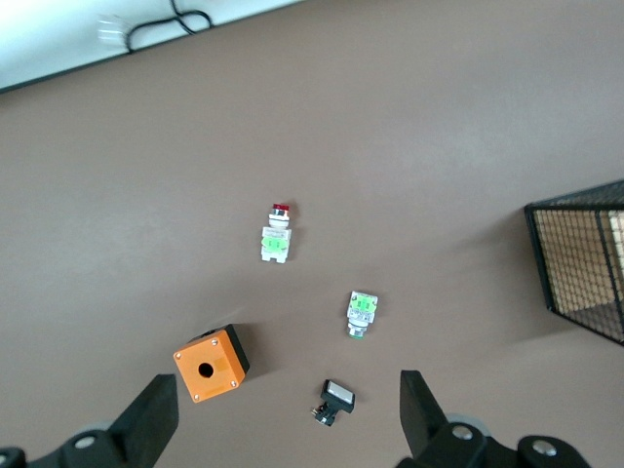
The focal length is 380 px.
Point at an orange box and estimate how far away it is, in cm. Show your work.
Position in the image: (213, 365)
Edge pixels: (182, 376), (243, 351)
Span in pixels = sqrt((243 - 182)**2 + (376 - 351)**2) = 66 px
True span ~ 9.1 cm
Distance from the camera = focal length * true span / span in pixels = 380 * 9.1 / 66 = 52.4 cm
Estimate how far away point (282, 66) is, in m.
0.54
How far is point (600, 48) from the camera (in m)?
0.51
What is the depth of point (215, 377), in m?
0.52
